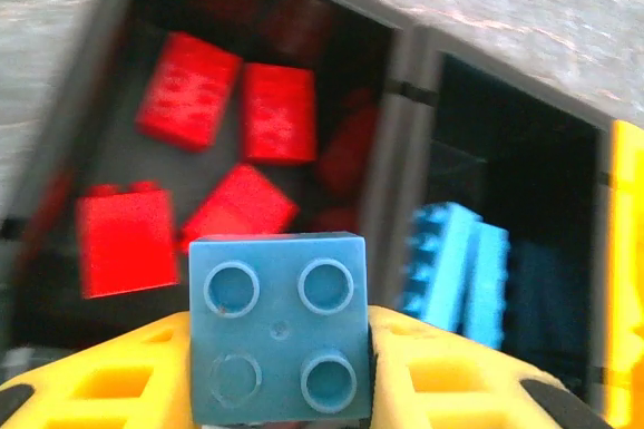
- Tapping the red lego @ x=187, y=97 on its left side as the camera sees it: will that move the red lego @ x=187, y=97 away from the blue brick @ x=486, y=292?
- No
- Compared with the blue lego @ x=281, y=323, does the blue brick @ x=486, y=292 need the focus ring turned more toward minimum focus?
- No
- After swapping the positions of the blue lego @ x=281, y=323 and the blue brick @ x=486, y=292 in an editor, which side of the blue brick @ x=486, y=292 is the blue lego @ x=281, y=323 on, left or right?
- Right
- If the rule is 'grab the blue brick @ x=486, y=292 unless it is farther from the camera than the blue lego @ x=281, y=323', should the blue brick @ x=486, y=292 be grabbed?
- No
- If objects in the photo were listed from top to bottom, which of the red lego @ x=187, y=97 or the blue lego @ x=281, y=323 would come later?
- The blue lego
